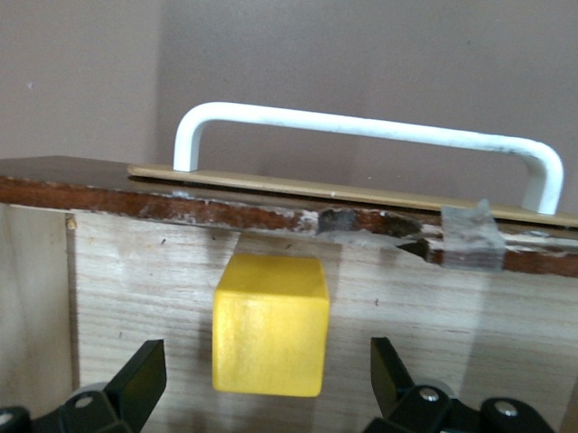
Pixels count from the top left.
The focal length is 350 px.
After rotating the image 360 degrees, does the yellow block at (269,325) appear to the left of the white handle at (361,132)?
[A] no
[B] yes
B
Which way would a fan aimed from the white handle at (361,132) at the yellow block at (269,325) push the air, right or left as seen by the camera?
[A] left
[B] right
A
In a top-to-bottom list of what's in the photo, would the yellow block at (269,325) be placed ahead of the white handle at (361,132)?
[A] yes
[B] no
B
